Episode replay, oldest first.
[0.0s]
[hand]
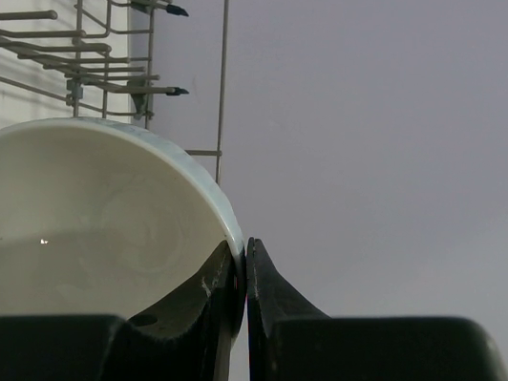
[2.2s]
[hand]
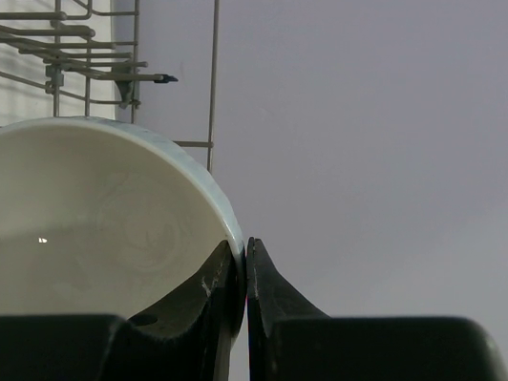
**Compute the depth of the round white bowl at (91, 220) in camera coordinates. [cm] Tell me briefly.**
About 17.5 centimeters.

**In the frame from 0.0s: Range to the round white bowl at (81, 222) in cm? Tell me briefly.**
Its depth is about 17.9 centimeters.

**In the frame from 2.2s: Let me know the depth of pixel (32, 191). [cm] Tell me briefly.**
15.7 centimeters, roughly.

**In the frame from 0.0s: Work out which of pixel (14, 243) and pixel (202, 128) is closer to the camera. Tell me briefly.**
It looks like pixel (14, 243) is nearer.

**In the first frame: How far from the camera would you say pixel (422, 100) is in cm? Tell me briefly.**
Its depth is about 49.9 centimeters.

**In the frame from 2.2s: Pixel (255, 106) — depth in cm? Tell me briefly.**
Looks like 52.5 centimeters.

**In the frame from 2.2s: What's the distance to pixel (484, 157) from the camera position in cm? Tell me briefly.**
Roughly 48.2 centimeters.

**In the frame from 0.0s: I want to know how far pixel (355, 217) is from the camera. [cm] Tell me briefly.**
Pixel (355, 217) sits about 52.4 centimeters away.

